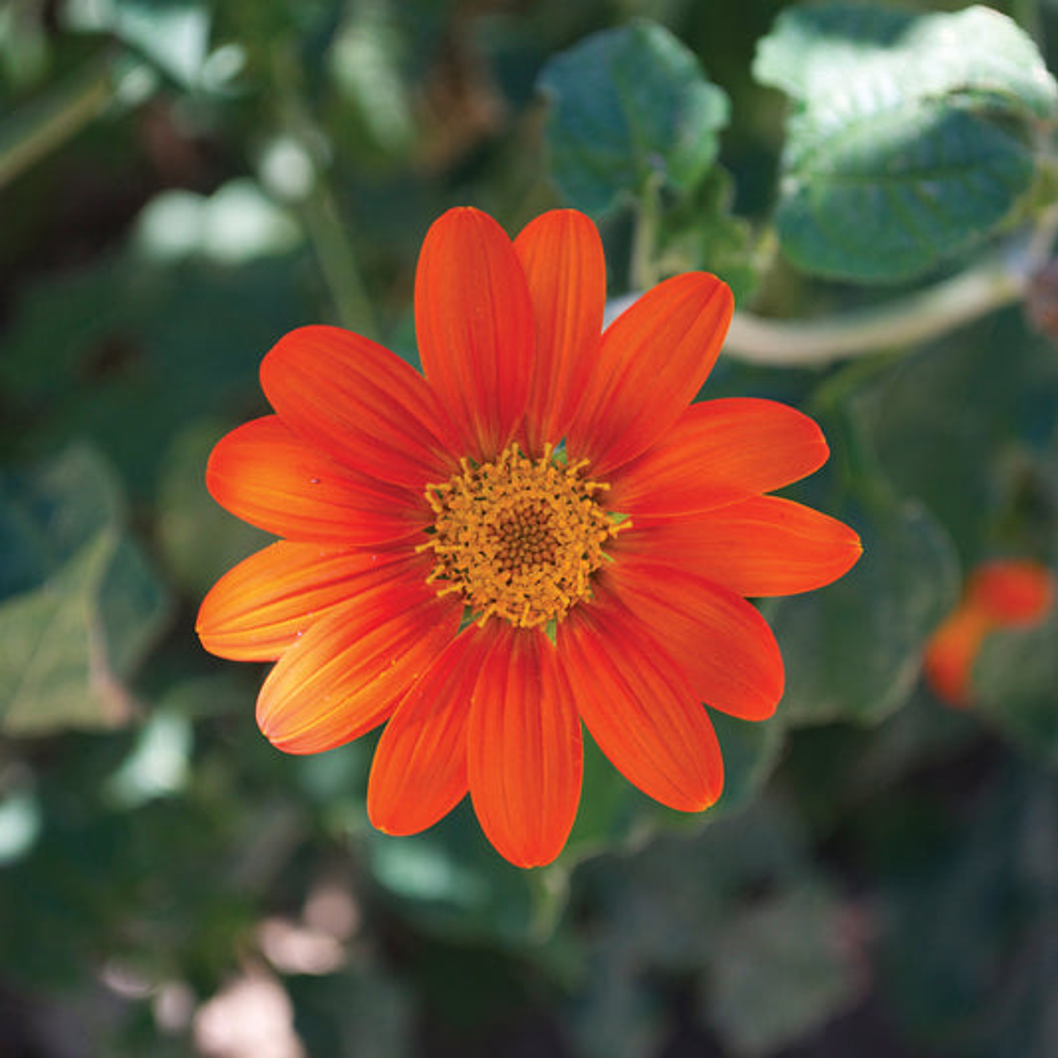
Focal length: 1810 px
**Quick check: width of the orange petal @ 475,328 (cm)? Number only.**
1.2

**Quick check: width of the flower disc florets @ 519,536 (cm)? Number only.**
2.1

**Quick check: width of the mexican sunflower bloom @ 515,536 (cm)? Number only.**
6.7

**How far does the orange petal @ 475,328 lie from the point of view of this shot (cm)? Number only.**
19.3

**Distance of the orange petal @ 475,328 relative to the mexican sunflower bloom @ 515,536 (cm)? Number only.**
2.7

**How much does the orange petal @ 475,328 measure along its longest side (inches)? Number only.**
1.0

